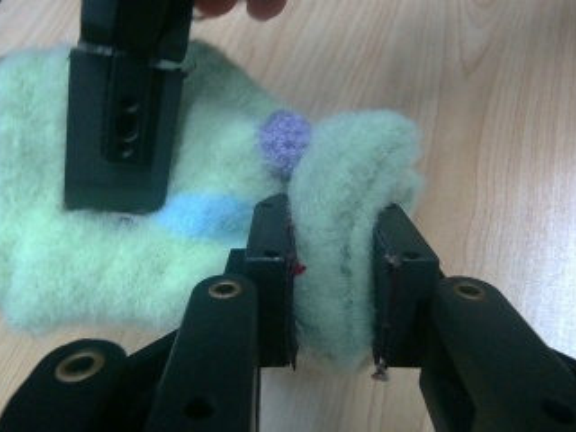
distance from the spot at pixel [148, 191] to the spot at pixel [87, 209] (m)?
Around 0.016m, point to point.
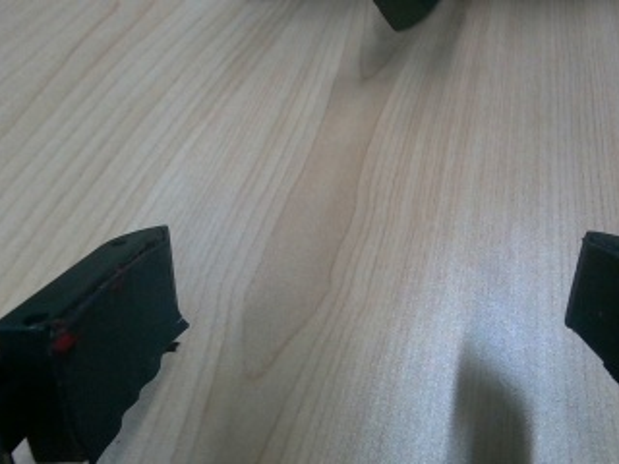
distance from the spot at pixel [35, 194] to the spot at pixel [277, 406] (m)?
Around 0.108m, point to point.
